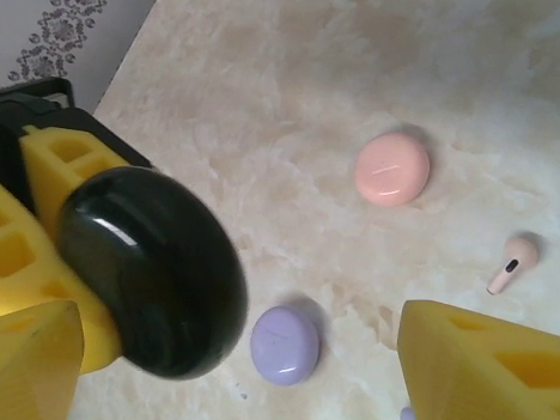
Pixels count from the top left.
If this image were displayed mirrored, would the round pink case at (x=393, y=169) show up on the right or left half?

left

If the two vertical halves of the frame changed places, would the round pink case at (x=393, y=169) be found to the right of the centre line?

no

